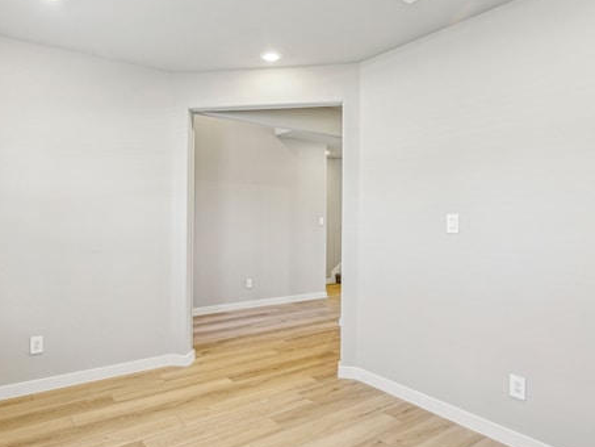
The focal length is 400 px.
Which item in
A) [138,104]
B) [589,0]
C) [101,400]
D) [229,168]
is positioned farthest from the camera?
[229,168]

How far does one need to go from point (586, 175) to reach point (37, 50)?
11.3 feet

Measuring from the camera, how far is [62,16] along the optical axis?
2.33m

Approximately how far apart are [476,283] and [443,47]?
152cm

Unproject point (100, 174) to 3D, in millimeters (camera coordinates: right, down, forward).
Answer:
(-1522, -380, 2971)

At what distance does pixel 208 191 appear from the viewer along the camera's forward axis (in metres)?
5.19

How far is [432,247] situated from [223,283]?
10.7 feet

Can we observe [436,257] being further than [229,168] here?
No

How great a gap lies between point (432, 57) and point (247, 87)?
1.42 m

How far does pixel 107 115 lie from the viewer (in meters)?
3.00

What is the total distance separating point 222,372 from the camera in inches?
128

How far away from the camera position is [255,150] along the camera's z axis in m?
5.62

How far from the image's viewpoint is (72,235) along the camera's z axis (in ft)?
9.37

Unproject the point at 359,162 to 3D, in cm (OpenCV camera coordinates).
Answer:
(47, -48, 322)

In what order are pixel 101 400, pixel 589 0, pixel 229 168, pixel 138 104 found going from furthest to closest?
pixel 229 168
pixel 138 104
pixel 101 400
pixel 589 0

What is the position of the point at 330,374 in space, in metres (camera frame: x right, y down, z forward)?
(0.25, 1.22, 3.31)

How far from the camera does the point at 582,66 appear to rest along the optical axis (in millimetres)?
2137

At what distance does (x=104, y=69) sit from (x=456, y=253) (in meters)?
2.87

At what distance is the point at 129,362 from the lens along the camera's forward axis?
10.3ft

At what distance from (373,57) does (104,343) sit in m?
3.02

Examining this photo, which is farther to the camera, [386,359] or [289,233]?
[289,233]

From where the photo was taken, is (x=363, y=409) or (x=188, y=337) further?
(x=188, y=337)

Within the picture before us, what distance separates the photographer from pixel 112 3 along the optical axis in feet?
7.25
